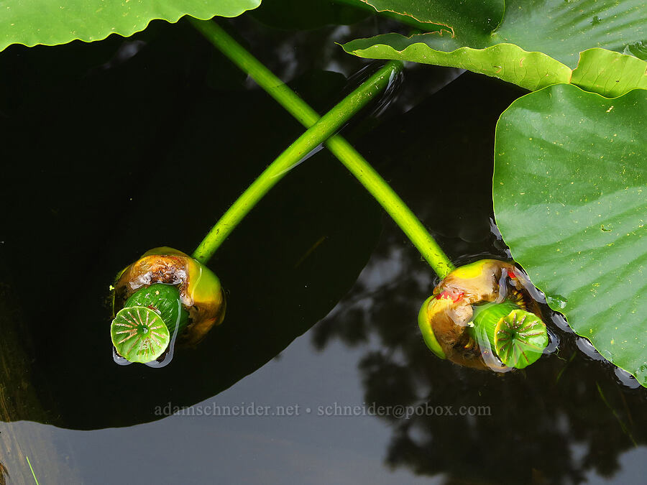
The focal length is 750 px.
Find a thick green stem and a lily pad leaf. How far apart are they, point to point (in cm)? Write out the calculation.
Thick green stem: pixel (331, 144), depth ≈ 37.7 cm
Lily pad leaf: pixel (471, 59), depth ≈ 31.3 cm
Gap in the image plane ≈ 6.3 cm
Depth gap = 37.7 - 31.3 = 6.4 cm
Total distance = sqrt(gap in the image plane^2 + depth gap^2) = sqrt(6.3^2 + 6.4^2) = 9.0 cm
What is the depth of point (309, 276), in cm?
41.2
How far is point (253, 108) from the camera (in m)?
0.448
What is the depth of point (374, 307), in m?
0.406
